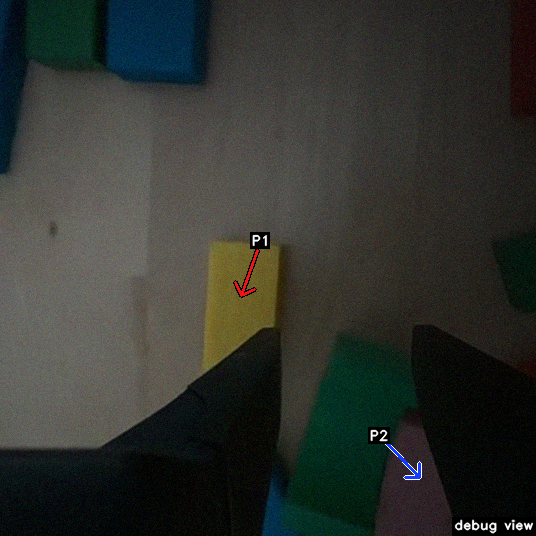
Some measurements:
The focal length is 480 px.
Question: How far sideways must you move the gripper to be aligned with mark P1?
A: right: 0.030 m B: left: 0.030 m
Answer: B

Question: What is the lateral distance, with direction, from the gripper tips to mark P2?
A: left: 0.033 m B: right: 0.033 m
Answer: B

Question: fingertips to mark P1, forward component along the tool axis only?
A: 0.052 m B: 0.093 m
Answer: A

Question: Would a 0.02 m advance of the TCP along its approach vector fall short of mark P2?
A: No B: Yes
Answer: B

